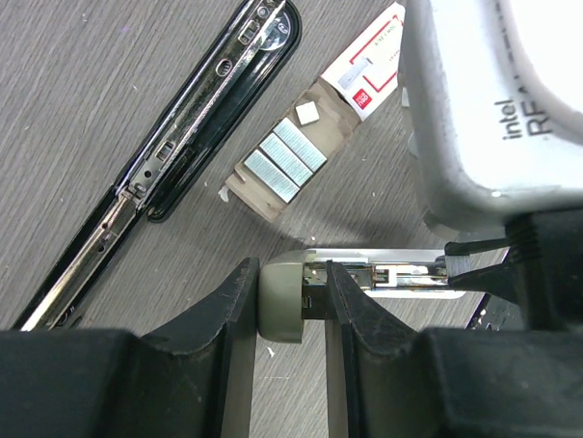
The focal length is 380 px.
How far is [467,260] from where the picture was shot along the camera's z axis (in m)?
0.200

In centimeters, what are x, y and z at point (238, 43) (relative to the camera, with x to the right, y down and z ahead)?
(-2.9, -9.5, 20.6)

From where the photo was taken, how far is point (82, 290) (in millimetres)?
203

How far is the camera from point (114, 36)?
22.5 cm

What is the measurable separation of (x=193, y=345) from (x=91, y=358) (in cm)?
3.5

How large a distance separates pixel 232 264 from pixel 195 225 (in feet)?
0.112

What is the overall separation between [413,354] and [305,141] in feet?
0.665

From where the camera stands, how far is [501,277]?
5.90 inches

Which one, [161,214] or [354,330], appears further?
[161,214]

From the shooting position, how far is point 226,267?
9.42 inches

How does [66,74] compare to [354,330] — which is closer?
[354,330]

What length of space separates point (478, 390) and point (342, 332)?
0.158 feet

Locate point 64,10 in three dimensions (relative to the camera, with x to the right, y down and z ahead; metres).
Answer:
(-0.132, -0.121, 0.220)

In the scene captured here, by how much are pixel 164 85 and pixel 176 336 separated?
195mm

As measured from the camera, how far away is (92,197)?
227 mm

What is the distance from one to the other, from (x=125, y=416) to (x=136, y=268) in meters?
0.212

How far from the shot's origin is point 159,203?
0.712 ft

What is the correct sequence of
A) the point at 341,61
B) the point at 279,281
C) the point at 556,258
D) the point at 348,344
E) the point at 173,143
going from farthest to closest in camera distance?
the point at 341,61 > the point at 173,143 > the point at 279,281 > the point at 348,344 > the point at 556,258

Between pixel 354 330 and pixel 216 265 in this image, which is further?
pixel 216 265

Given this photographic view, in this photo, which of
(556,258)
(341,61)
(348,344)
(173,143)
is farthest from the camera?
(341,61)

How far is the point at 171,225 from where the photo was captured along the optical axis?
234 millimetres

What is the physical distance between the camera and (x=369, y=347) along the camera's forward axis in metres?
0.064

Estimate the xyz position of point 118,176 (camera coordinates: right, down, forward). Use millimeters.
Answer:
(-102, -25, 223)
